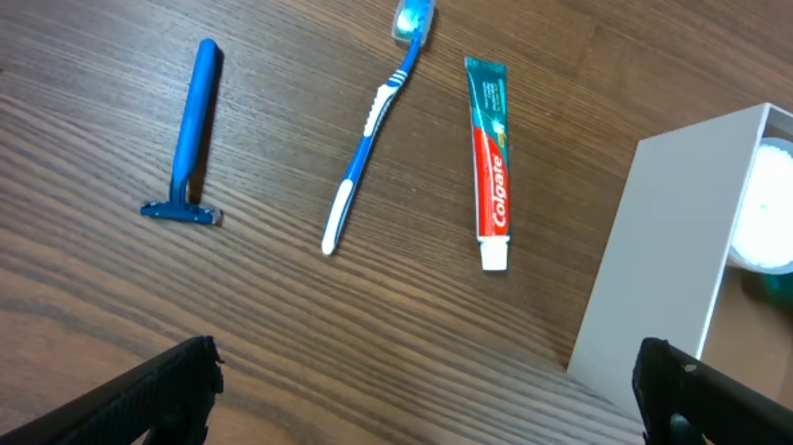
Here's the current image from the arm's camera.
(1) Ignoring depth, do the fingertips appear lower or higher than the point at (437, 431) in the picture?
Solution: In the picture, the fingertips appear higher than the point at (437, 431).
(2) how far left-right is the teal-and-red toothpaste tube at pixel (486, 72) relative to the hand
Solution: My estimate is 4.0 cm to the right.
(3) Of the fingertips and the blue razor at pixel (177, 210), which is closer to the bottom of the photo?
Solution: The fingertips are nearer the bottom of the photo than the blue razor at pixel (177, 210).
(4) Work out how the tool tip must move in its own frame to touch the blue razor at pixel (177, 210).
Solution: Shift 14.8 cm to the left, 4.3 cm down and 15.7 cm forward.
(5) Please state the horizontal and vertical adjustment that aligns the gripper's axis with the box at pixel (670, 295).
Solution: The in-plane displacement from the gripper axis to the box at pixel (670, 295) amounts to 13.9 cm to the right and 8.3 cm down.
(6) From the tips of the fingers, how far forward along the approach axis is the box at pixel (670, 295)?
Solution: 12.8 cm.
